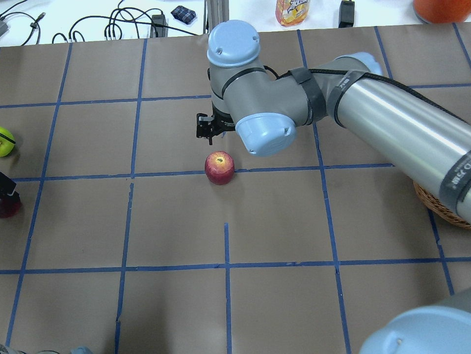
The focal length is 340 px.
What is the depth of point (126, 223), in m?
0.839
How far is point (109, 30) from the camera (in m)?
1.176
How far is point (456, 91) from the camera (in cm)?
94.4
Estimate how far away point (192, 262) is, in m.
0.793
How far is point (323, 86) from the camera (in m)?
0.478
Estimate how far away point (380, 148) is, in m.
0.402
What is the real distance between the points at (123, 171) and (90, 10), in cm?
74.5
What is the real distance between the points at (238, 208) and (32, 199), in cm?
52.6
